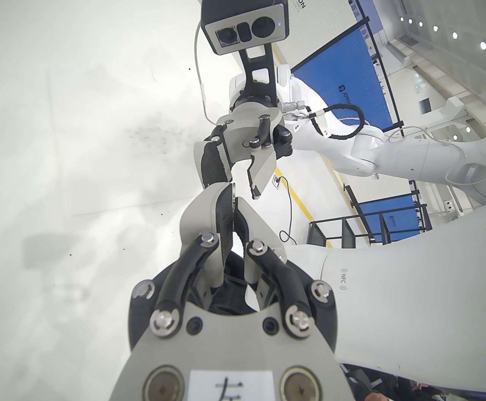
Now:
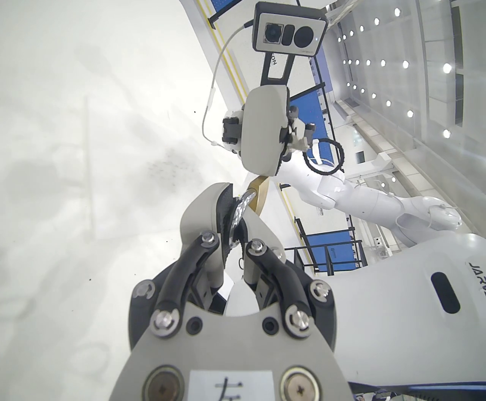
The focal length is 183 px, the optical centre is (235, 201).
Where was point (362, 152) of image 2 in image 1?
[427, 100]
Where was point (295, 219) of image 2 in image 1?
[344, 187]
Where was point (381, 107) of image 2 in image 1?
[447, 41]
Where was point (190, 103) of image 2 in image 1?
[182, 59]
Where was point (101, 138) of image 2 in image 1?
[69, 109]
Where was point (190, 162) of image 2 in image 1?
[185, 126]
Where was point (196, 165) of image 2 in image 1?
[195, 129]
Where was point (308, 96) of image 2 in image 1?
[350, 39]
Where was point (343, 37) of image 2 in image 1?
out of view
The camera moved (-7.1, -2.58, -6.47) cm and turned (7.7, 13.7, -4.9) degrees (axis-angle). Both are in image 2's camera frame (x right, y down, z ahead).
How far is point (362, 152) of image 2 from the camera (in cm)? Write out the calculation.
Match in image 1: (427, 100)
Lens distortion: too large to triangulate
Estimated depth ≈ 584.8 cm
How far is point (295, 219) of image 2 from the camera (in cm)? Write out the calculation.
Match in image 1: (344, 187)
Lens distortion: small
Without the rotation = (344, 187) rotated by (-7.7, -13.7, 4.9) degrees = (291, 219)
Disparity in x = 291 - 295 = -4 px, too small to triangulate
Estimated depth ≈ 458.0 cm
